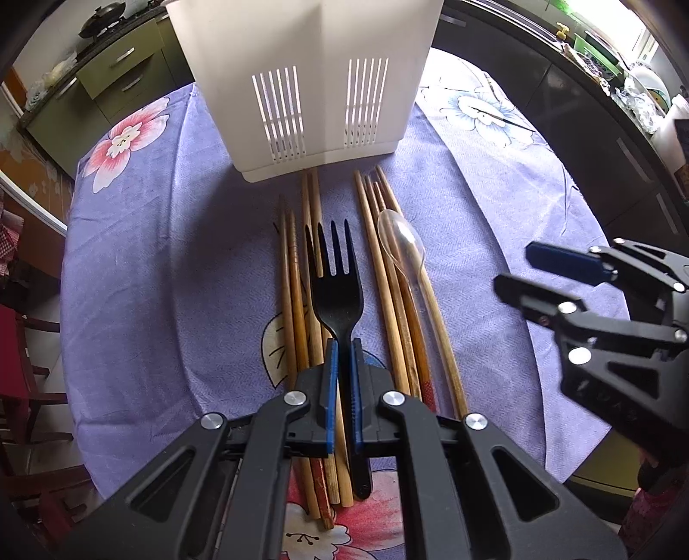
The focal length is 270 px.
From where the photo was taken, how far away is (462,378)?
0.157m

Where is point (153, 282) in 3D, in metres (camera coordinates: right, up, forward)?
(-0.149, 0.000, 0.170)

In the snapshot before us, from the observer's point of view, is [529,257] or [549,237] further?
[549,237]

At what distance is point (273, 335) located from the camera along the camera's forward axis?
16.3 cm

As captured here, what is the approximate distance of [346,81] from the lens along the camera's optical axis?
0.125 m

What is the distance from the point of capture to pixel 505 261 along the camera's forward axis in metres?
0.181

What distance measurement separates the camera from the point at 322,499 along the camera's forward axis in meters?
0.129

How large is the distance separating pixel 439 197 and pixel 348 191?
0.074 meters

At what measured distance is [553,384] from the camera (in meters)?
0.153

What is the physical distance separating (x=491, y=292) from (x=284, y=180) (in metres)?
0.182

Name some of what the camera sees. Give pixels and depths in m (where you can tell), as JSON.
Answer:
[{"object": "clear plastic spoon", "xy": [400, 245]}, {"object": "black plastic fork", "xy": [337, 288], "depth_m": 0.138}, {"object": "red chair", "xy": [17, 344]}, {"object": "white slotted utensil holder", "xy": [310, 77], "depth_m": 0.117}]

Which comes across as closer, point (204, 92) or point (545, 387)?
point (204, 92)

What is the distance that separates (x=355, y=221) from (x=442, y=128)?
0.151 m

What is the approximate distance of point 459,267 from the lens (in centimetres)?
17.9

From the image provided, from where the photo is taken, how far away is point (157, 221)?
0.186 metres

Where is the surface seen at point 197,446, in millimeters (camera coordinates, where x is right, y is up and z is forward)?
(-40, -45, 54)

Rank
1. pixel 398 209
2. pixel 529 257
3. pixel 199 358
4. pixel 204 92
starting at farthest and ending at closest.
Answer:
pixel 398 209 > pixel 199 358 > pixel 529 257 > pixel 204 92

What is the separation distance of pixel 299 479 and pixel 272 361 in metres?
0.083
